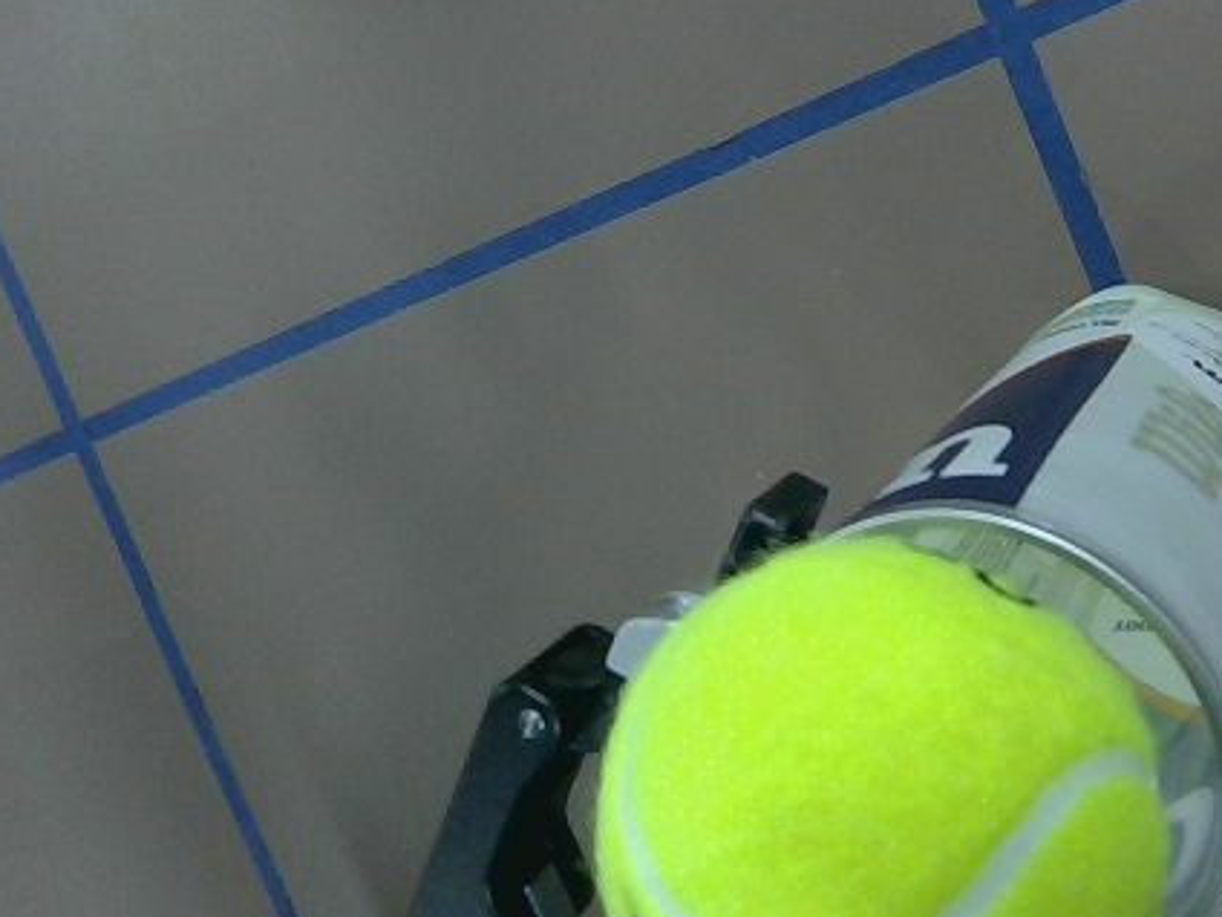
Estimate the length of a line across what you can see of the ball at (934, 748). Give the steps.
Real size ≈ 6.0 cm
Edges: (606, 748), (1151, 748)
Size in pixels = 1151 - 606 = 545 px
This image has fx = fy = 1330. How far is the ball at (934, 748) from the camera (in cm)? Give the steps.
Distance from the camera = focal length · real size / size in pixels = 1330 · 6.0 / 545 = 14.6 cm
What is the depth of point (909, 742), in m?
0.135
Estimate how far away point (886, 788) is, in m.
0.133
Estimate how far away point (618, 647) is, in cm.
22.0
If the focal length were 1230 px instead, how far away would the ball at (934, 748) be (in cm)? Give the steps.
Distance from the camera = focal length · real size / size in pixels = 1230 · 6.0 / 545 = 13.5 cm
